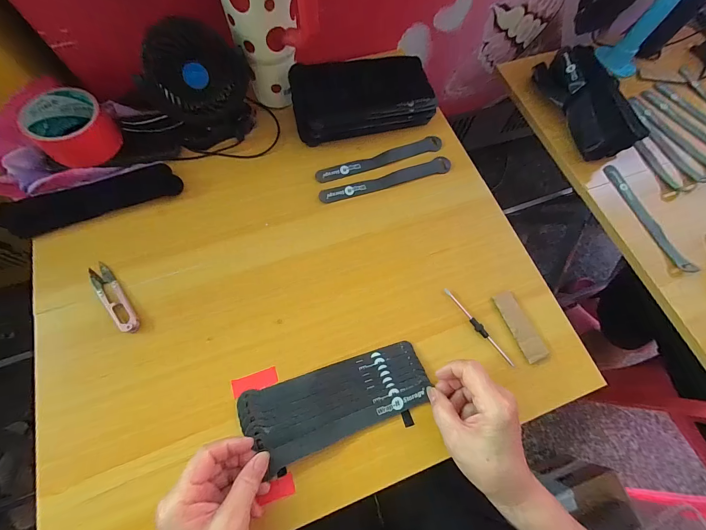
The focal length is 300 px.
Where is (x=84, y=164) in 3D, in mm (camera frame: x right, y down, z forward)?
(-355, -133, 398)

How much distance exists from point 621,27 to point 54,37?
994 millimetres

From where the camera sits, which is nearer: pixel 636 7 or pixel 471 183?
pixel 471 183

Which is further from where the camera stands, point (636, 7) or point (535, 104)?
point (636, 7)

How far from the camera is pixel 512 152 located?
1079mm

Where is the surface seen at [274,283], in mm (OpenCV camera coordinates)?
(-97, 23, 371)

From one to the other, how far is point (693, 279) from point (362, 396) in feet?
1.91

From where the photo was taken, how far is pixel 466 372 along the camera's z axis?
0.934 ft

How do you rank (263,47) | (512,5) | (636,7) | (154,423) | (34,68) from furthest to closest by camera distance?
(636,7) > (512,5) > (34,68) > (263,47) > (154,423)

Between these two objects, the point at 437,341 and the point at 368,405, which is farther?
the point at 437,341

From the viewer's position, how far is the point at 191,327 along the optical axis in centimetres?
35.6

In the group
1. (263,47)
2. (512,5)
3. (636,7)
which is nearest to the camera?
(263,47)

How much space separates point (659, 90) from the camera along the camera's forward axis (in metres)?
0.57

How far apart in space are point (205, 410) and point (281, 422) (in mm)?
85

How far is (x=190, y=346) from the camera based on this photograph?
0.35 m

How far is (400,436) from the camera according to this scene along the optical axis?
0.32 m

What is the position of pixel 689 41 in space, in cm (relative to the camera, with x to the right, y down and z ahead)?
(65.8, -43.7, 58.7)

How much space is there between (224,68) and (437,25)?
1.202 ft

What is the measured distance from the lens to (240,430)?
30.9cm

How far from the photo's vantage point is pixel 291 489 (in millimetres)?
297

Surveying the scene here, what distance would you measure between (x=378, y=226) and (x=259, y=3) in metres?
0.29

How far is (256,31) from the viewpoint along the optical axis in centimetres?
36.1

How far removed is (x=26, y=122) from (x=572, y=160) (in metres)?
0.78
